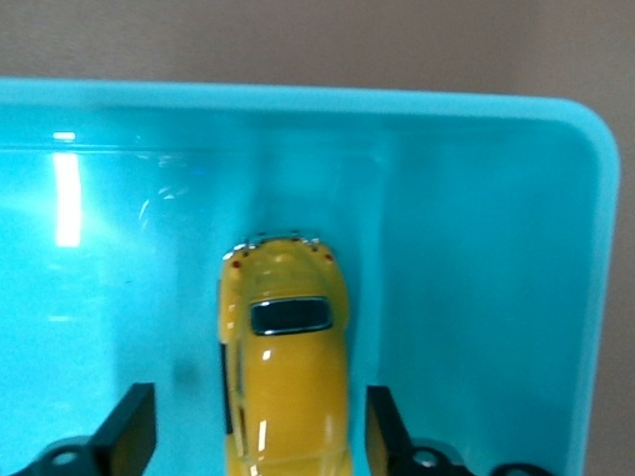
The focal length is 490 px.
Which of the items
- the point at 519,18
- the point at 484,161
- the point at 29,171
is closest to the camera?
the point at 484,161

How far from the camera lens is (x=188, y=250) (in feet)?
0.546

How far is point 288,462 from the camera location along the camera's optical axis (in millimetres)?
160

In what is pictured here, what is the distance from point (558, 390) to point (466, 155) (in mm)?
58

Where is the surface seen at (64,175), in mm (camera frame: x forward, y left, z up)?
(154, 84, 21)

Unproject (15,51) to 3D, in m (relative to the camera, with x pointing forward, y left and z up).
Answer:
(0.144, 0.095, 0.059)

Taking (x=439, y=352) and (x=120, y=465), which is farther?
(x=439, y=352)

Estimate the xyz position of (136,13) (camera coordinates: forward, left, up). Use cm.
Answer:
(15.0, 5.8, 7.2)

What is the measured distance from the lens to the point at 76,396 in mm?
168

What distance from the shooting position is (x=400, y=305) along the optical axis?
17.8 cm

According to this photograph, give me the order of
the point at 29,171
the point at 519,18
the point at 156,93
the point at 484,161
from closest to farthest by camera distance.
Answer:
1. the point at 156,93
2. the point at 484,161
3. the point at 29,171
4. the point at 519,18

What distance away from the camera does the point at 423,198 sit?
16.0 centimetres

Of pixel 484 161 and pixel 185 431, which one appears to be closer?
pixel 484 161

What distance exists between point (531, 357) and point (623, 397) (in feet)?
0.435

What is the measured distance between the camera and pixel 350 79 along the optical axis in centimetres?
16.7

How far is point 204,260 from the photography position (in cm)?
16.8

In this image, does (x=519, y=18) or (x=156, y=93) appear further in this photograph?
(x=519, y=18)

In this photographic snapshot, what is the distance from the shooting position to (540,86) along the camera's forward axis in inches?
7.18

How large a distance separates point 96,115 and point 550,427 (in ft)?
0.387

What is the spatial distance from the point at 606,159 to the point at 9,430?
0.643 feet

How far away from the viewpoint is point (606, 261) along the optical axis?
5.72 inches

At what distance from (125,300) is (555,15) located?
0.186 meters

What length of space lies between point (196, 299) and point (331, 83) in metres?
0.089
